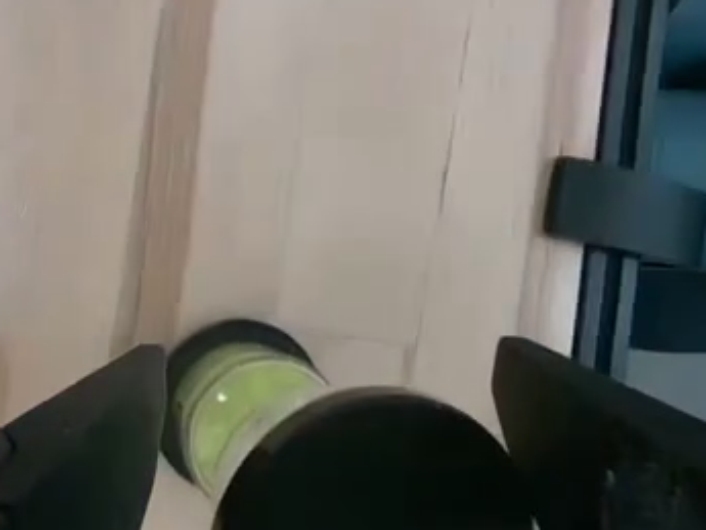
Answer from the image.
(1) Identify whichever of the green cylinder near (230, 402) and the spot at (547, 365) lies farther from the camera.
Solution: The green cylinder near (230, 402) sits farther back.
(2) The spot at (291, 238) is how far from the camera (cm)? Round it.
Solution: That's 19 centimeters.
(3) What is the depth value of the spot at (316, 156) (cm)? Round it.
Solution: Looks like 19 centimeters.
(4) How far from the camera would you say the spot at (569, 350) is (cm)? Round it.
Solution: It's roughly 23 centimeters from the lens.
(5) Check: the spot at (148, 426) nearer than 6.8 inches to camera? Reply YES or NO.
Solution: YES
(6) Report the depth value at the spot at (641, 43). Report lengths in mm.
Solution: That's 238 millimeters.
